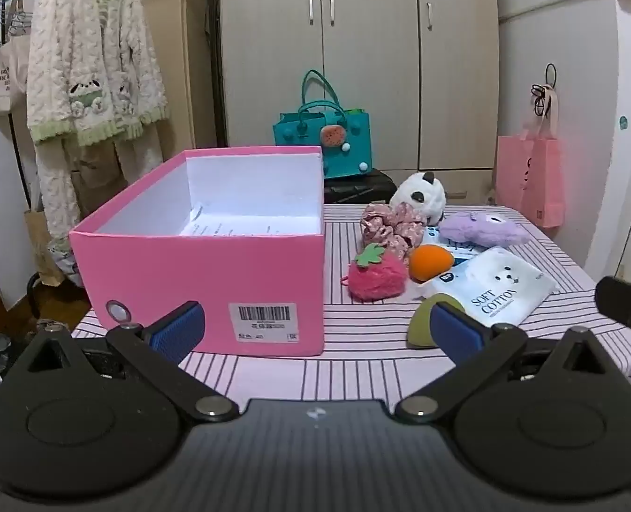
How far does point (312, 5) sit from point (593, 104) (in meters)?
0.950

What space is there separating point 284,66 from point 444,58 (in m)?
0.592

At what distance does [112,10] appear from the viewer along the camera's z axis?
80.4cm

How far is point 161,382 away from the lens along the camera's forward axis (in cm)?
6.7

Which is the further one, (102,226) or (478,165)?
(478,165)

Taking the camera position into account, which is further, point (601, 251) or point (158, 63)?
point (158, 63)

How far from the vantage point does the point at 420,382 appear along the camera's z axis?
25.2cm

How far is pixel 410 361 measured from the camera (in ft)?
0.895

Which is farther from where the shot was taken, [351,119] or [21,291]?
[21,291]

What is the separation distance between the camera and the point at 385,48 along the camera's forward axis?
1.061 metres

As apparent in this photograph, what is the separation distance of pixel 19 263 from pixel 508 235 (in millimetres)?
1748

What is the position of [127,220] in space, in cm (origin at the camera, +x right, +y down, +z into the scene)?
(-19.7, -3.4, 32.9)

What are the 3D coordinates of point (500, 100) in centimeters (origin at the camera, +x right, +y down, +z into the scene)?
(76.0, -61.7, 118.3)

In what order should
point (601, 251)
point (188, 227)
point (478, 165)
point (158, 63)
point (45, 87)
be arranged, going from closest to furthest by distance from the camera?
point (188, 227), point (45, 87), point (601, 251), point (158, 63), point (478, 165)

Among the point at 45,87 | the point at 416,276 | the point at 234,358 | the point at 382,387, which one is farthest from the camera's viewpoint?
the point at 45,87

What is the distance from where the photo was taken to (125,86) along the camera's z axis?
0.969 meters

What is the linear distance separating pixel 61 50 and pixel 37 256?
2.993 feet

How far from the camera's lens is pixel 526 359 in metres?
0.081

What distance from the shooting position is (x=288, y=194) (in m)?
0.507

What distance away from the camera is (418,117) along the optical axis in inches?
46.89

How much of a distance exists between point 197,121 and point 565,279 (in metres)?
1.350

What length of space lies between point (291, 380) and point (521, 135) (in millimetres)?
1134

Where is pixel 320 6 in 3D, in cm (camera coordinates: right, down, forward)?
(1.8, -84.7, 97.8)
